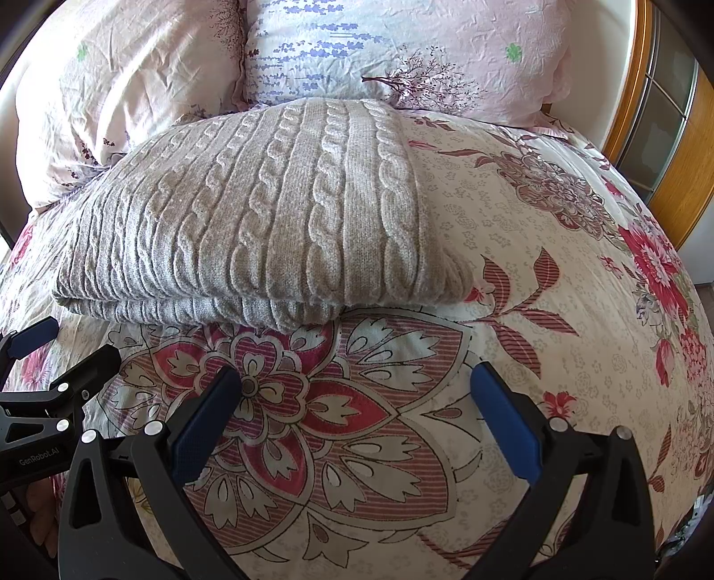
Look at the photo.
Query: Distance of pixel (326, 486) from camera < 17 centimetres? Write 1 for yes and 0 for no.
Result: 1
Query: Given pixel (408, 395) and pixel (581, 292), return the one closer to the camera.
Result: Pixel (408, 395).
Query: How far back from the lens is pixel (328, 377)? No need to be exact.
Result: 11 centimetres.
